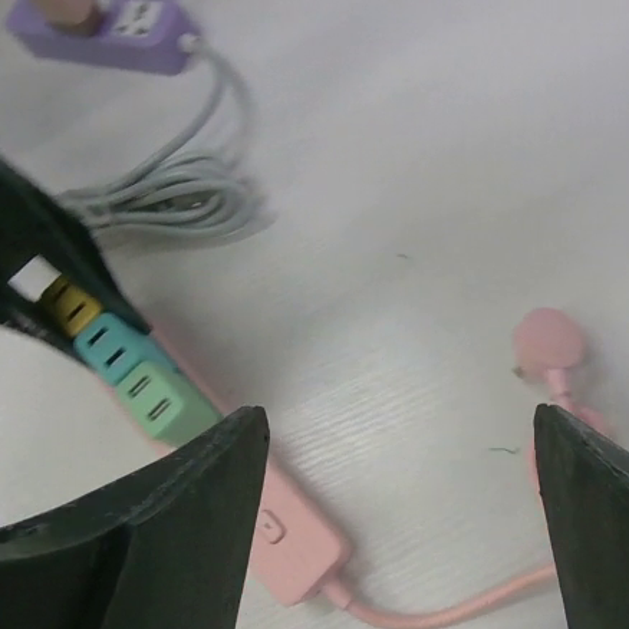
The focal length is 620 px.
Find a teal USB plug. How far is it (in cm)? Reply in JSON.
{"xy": [173, 412], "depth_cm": 30.5}
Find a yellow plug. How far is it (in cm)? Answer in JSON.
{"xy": [66, 302], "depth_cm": 34.4}
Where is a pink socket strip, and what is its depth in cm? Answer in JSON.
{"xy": [299, 546], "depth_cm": 31.9}
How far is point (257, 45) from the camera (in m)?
0.479
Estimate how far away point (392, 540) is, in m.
0.337
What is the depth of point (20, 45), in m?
0.534
